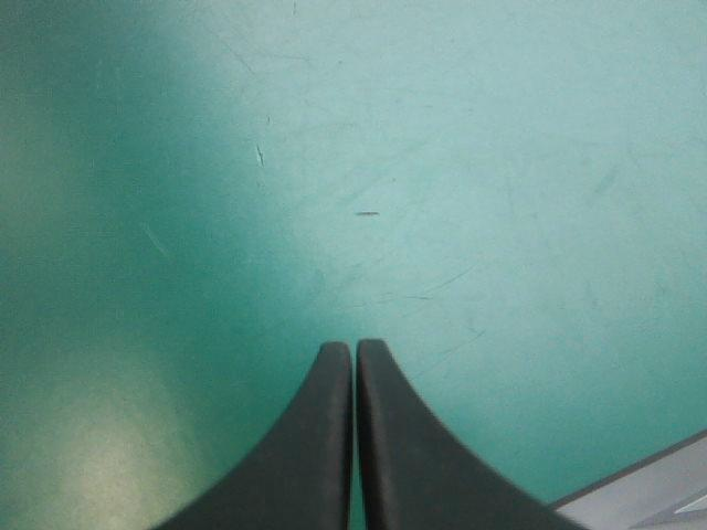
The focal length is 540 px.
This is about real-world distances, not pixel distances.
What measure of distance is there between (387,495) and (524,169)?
0.188m

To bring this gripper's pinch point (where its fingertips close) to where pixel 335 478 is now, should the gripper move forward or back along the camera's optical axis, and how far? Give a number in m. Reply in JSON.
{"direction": "back", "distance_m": 0.051}

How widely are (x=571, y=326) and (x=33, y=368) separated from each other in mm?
207

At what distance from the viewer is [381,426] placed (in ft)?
0.269

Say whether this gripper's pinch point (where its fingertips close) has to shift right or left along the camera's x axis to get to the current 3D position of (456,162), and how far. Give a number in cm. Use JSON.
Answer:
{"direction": "right", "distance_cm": 4.3}

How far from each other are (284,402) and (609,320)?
0.130 meters

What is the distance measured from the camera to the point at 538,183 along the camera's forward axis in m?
0.228

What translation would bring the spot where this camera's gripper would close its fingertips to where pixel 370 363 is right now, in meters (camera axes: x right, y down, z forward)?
(0.002, -0.008, -0.017)

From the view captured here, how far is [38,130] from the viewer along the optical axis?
0.749 ft

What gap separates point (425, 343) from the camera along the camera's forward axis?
0.213 m

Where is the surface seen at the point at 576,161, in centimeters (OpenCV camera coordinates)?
(9.5, -3.2, 23.0)

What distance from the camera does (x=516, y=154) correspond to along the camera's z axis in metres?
0.230

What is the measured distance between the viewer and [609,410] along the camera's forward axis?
20.9 centimetres

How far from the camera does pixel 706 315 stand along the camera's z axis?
0.712ft

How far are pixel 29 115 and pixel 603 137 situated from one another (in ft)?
0.789

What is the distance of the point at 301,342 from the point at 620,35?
0.192m

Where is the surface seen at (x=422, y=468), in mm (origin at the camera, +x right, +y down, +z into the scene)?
(9, 30, 71)

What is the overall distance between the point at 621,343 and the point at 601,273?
28 millimetres

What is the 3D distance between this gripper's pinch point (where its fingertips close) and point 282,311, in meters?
0.099

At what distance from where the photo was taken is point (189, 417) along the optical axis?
0.674 ft

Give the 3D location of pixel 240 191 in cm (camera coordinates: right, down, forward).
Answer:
(-4.5, -1.9, 22.4)

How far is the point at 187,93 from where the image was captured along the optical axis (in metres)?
0.233
